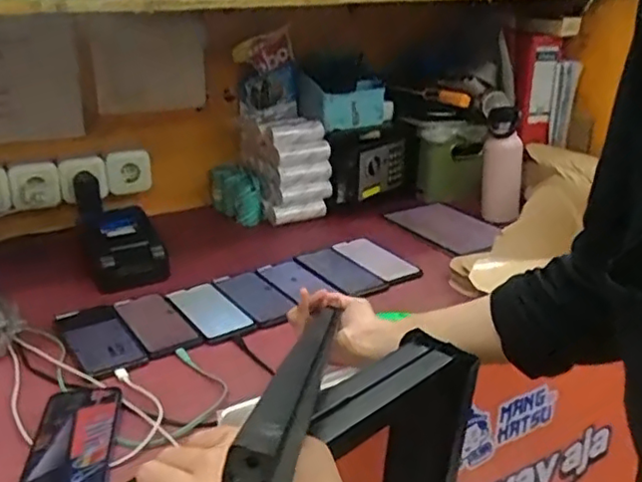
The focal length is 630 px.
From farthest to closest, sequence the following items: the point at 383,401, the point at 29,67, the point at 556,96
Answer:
the point at 556,96
the point at 29,67
the point at 383,401

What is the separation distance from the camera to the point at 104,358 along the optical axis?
2.544ft

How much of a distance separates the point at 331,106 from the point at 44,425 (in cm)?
77.8

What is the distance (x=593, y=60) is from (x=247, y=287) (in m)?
0.787

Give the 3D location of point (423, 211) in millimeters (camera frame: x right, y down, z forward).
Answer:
(210, -60, 1302)

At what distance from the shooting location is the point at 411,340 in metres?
0.452

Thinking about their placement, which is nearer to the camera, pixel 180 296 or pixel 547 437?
pixel 547 437

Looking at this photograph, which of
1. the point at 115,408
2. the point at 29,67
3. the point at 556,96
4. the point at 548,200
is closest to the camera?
the point at 115,408

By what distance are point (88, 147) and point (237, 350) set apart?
565 millimetres

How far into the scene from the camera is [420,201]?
1.302 m

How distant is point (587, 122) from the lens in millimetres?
1246

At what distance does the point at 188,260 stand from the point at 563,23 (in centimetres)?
80.7

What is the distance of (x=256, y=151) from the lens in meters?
1.260

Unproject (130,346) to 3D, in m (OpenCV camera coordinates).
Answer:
(-0.242, 0.133, 0.803)

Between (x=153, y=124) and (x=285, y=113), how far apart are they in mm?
258

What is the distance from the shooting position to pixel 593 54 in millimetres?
1201

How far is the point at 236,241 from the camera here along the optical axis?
3.787 ft

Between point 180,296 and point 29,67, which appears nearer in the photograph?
point 180,296

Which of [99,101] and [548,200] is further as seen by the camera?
[99,101]

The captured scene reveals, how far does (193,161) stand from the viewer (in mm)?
1321

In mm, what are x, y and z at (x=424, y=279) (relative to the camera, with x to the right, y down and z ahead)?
(164, 61, 1007)

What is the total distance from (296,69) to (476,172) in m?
0.426

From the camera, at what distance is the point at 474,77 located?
124.2cm
